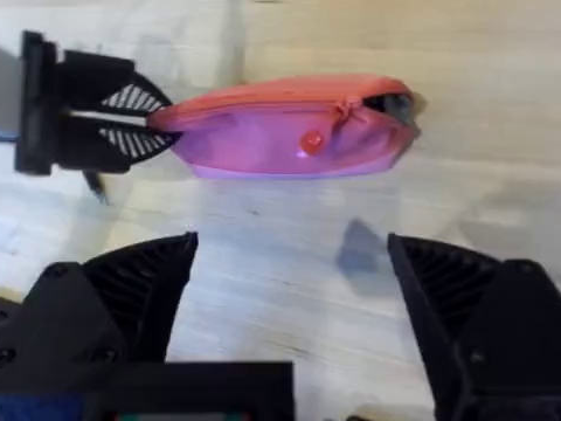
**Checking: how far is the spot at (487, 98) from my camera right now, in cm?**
34.5 cm

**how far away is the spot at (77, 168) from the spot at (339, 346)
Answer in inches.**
10.7 in

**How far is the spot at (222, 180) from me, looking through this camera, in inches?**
17.4 in

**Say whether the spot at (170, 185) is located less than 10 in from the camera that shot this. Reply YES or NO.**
NO

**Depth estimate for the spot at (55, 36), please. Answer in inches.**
21.1 in

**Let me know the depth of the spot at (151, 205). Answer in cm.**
47.9 cm

